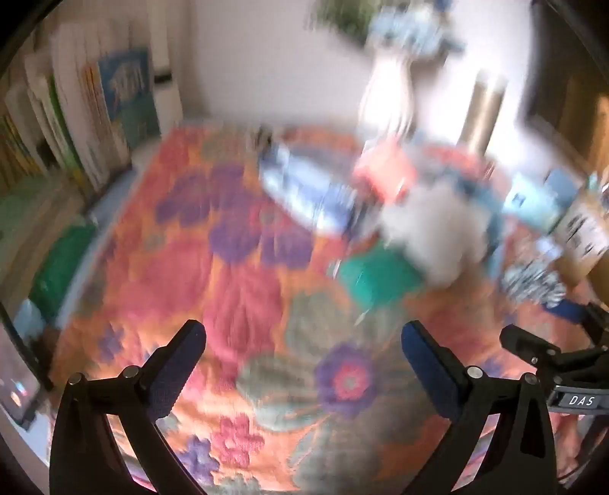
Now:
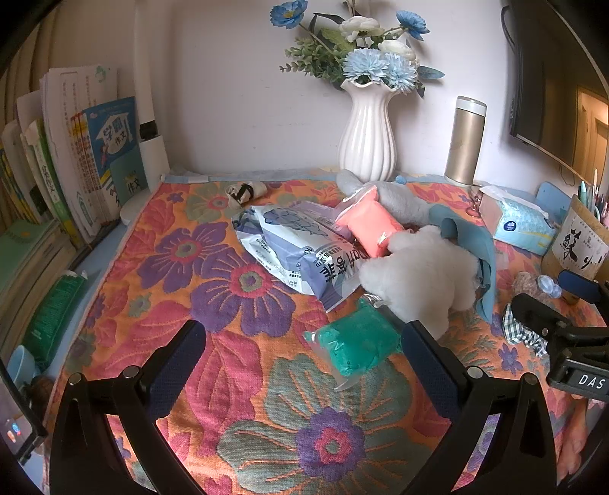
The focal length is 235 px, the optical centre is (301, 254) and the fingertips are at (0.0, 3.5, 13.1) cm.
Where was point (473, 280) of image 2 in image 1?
[483, 238]
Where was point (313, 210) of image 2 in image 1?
[331, 159]
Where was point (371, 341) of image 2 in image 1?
[387, 282]
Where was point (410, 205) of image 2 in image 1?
[426, 164]
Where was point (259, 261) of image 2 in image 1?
[278, 201]
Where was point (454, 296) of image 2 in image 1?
[465, 249]
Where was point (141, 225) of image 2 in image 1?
[154, 167]
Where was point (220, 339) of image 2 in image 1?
[240, 273]
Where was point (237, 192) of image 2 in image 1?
[254, 138]
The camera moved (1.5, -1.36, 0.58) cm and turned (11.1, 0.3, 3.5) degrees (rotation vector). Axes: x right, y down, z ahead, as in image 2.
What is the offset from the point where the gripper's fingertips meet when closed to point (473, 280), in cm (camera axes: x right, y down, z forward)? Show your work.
In image 1: (483, 238)
Lens distortion: too large to triangulate
Depth ~ 14.1 cm
Right of the camera ~ 12.9 cm
Down from the camera ~ 2.0 cm
Offset = (right, down, depth) - fingertips = (12.9, 2.0, 14.1) - (0.0, 3.5, 13.1) = (12.9, -1.5, 1.0) cm
Between the fingers? no
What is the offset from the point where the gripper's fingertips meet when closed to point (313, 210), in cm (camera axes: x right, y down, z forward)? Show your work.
In image 1: (331, 159)
Lens distortion: too large to triangulate
Depth ~ 25.6 cm
Right of the camera = (x - centre x) * depth / focal length = (313 - 301) * 25.6 / 235 = 1.3 cm
Down from the camera = (y - centre y) * depth / focal length = (210 - 254) * 25.6 / 235 = -4.8 cm
Offset = (right, down, depth) - fingertips = (1.3, -4.8, 25.6) - (0.0, 3.5, 13.1) = (1.3, -8.3, 12.5) cm
Between the fingers? no
